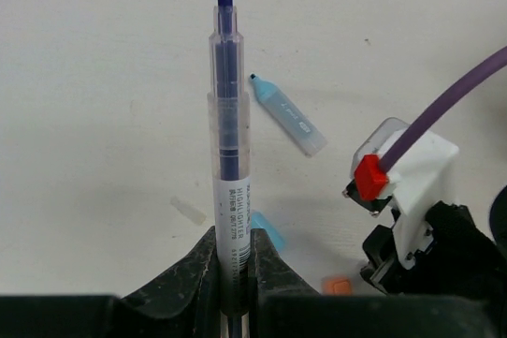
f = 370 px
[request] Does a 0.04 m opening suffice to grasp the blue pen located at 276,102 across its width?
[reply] Yes.
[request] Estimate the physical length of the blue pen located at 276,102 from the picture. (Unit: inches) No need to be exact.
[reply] About 4 in.
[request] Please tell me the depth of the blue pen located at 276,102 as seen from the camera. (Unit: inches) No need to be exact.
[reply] About 14 in.
